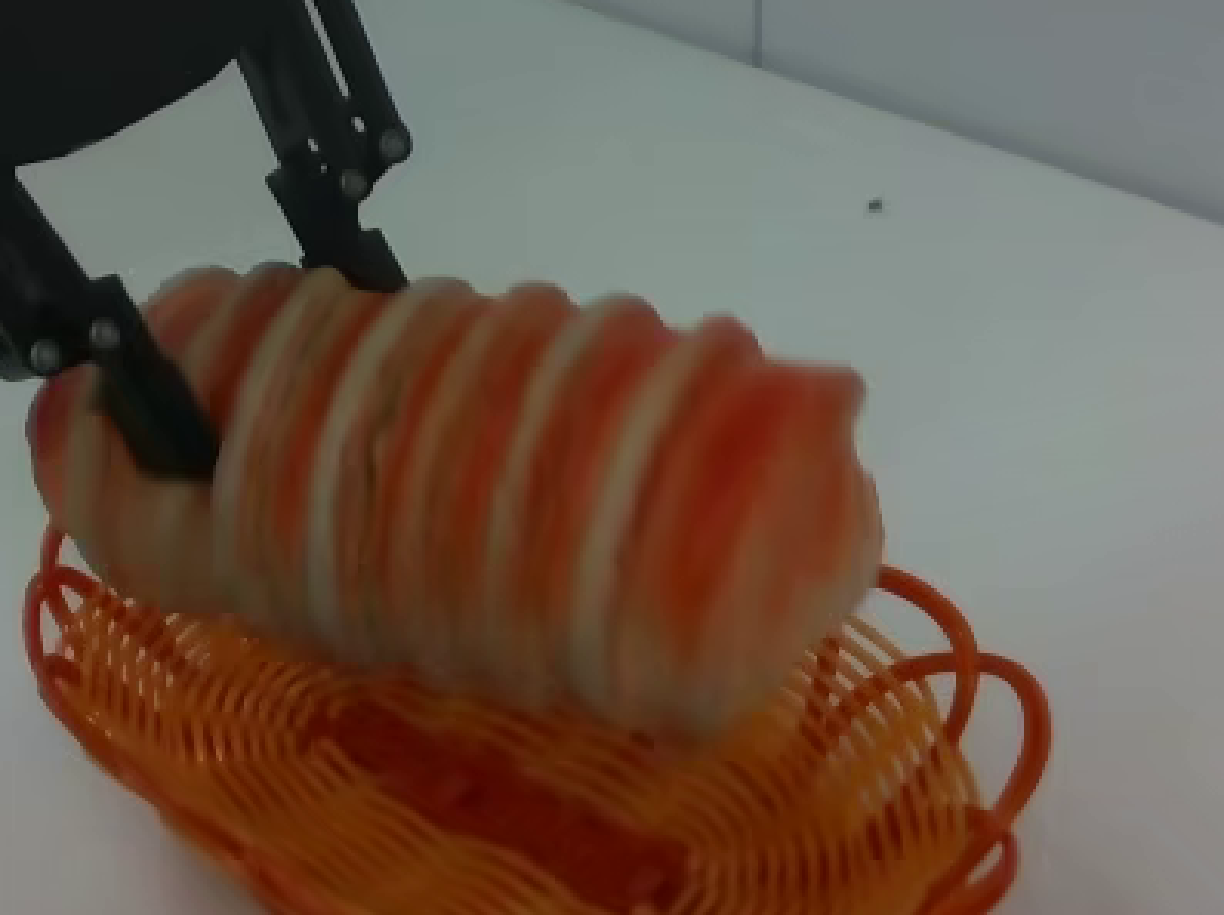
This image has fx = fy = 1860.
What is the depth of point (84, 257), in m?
0.564
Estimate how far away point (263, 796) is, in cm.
33.2
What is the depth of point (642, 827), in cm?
31.8
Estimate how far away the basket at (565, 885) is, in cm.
28.0
